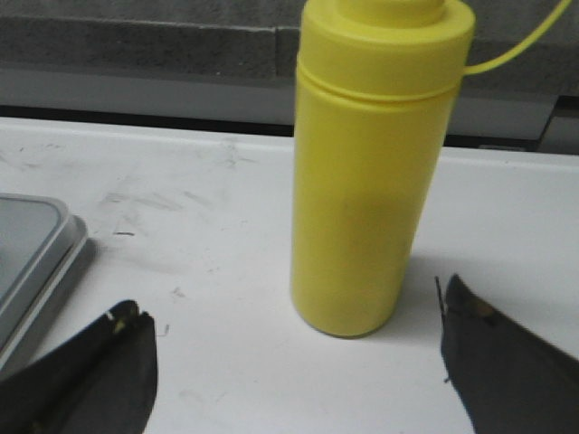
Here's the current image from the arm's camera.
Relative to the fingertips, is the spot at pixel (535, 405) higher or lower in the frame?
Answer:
Lower.
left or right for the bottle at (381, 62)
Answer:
Right.
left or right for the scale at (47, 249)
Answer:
Left.
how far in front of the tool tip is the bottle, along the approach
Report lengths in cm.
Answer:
Approximately 4.5 cm.
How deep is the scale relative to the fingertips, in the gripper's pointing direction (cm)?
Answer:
Approximately 12.2 cm.
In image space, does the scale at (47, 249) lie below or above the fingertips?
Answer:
Above.
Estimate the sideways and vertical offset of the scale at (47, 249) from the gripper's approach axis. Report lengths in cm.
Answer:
Left 13.4 cm, down 3.7 cm.
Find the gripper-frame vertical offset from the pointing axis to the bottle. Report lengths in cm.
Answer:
Up 6.4 cm.
